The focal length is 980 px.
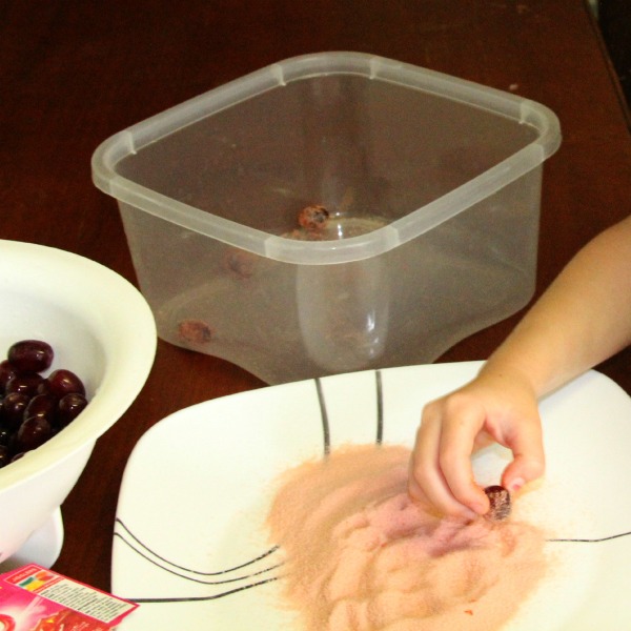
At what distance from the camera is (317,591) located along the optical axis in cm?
59

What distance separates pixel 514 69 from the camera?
1.15 meters

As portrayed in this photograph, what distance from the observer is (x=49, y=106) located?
1.19 metres

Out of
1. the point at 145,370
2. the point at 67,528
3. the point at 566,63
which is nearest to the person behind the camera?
the point at 145,370

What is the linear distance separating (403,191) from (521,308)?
0.22 meters

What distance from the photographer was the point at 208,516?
65 cm

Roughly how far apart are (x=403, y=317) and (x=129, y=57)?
2.22 feet

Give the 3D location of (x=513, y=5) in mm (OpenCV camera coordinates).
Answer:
(261, -408, 1286)

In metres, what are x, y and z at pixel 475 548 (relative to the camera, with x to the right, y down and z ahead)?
(0.10, 0.14, 0.60)

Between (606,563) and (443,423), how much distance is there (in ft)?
0.42

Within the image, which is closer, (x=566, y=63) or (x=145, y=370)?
(x=145, y=370)

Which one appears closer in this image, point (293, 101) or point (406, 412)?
point (406, 412)

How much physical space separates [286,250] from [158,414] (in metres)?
0.16

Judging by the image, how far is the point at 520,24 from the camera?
1241 mm

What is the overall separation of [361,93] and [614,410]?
0.47m

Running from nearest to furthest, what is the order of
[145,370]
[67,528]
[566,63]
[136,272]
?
[145,370], [67,528], [136,272], [566,63]

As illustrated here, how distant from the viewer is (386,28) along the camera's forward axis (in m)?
1.26

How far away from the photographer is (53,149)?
111 centimetres

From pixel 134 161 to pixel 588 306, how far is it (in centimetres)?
42

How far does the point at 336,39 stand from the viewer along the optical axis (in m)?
1.24

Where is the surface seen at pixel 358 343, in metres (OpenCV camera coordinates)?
(0.03, 0.02, 0.77)

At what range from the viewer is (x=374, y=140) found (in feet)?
3.32
